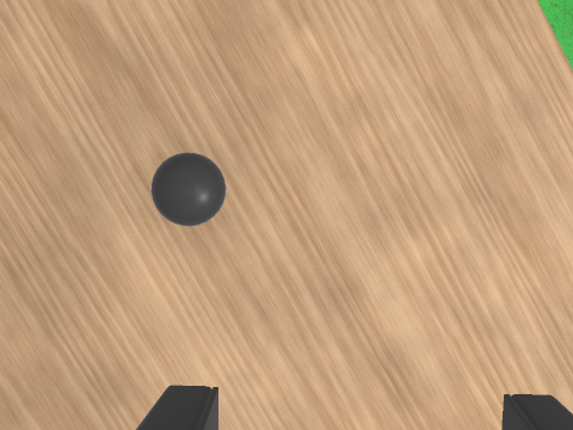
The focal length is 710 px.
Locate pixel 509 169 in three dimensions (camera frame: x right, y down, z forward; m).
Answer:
(0.126, -0.026, 0.399)

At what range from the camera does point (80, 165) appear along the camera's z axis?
0.41m

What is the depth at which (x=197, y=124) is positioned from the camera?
0.40 meters

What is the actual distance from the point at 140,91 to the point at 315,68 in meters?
0.10

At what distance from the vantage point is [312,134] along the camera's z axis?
1.318ft

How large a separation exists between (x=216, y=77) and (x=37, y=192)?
4.79 inches

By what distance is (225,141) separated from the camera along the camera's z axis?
1.326ft

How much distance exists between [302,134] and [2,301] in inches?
7.82

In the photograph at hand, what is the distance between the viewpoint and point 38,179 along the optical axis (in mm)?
411

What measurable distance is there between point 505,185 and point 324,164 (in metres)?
0.10

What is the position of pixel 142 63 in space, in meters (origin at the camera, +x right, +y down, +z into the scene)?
(-0.080, -0.084, 0.401)

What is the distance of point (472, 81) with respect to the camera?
1.296 feet

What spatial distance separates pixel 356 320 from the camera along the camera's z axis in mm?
413

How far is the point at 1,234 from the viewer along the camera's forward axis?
0.41 meters
